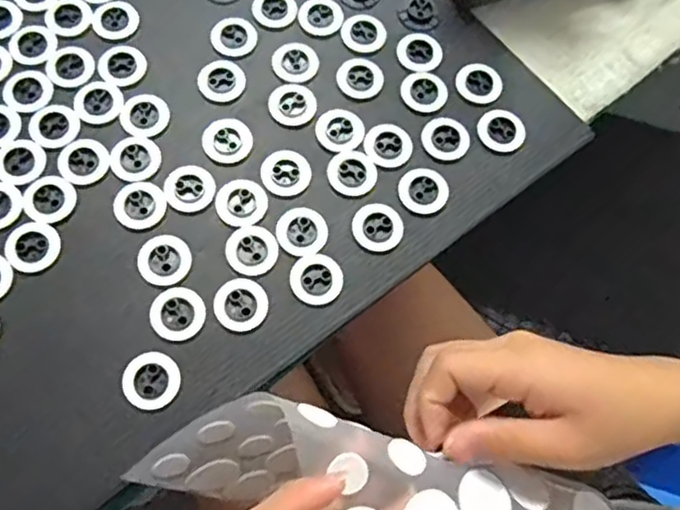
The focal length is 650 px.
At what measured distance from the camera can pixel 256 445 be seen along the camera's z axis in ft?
1.098

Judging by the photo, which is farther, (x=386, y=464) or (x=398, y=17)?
(x=398, y=17)

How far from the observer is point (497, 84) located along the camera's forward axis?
0.414 m

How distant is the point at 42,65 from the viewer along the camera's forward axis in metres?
0.385

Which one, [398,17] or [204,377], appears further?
[398,17]

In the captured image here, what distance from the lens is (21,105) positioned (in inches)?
14.74

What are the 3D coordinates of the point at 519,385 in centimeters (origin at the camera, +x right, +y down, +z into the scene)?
(8.0, 5.8, 29.5)

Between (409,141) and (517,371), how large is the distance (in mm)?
159

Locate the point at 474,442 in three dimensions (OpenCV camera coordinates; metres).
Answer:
(0.059, 0.082, 0.291)

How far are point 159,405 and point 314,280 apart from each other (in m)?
0.103

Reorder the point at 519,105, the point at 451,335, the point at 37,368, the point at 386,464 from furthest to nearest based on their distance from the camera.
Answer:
the point at 451,335
the point at 519,105
the point at 37,368
the point at 386,464

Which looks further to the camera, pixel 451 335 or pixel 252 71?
pixel 451 335

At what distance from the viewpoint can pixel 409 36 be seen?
1.378ft

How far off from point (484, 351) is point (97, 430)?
7.54 inches

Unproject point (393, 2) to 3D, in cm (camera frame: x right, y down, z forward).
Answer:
(3.5, -16.5, 43.2)

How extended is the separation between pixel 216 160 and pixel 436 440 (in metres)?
0.195

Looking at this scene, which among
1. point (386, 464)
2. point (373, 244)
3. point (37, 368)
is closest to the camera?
point (386, 464)

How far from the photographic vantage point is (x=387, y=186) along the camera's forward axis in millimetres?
381

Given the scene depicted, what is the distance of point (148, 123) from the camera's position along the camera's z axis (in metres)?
0.379

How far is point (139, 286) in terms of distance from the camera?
34.4 cm

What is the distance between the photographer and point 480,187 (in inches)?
15.31

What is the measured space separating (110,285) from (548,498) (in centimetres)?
24.6

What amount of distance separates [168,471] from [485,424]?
15.3 centimetres
